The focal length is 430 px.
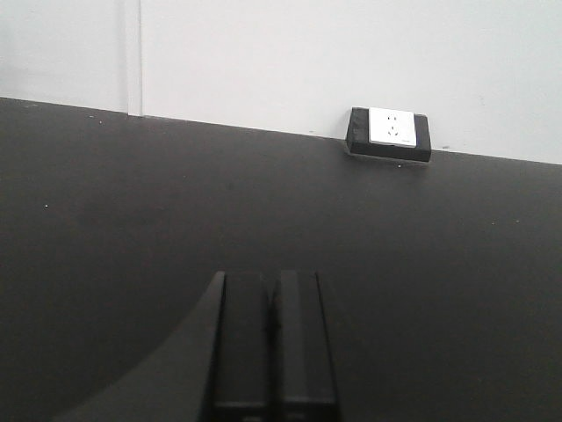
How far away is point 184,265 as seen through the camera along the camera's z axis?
42.1cm

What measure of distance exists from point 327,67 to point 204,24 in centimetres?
24.0

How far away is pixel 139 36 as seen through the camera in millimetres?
812

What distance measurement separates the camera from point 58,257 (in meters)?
0.41

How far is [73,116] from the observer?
2.686ft

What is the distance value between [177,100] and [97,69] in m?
0.16

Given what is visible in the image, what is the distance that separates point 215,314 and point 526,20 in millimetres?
873

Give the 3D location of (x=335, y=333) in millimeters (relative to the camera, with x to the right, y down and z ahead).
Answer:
(14, 30, 92)

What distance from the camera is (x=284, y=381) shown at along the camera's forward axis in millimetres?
80

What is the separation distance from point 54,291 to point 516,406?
36.7 cm

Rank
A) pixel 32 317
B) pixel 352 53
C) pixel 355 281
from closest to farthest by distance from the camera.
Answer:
pixel 32 317, pixel 355 281, pixel 352 53

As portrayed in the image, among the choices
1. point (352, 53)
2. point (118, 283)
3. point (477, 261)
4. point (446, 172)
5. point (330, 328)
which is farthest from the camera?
point (352, 53)

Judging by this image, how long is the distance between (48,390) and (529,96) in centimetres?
88.7

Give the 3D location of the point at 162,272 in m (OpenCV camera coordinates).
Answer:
(-0.099, 0.075, 0.406)

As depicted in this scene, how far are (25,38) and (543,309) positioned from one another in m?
0.92

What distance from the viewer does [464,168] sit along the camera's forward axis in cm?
78.5

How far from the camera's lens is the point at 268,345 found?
0.09 m

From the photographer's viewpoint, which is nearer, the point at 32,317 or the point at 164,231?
the point at 32,317

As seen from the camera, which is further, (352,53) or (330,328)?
(352,53)

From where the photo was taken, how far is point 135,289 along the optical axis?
380 mm

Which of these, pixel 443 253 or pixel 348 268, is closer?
pixel 348 268

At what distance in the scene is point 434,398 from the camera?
1.009 ft

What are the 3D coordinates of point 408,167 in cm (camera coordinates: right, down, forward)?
(24.5, -4.4, 75.9)
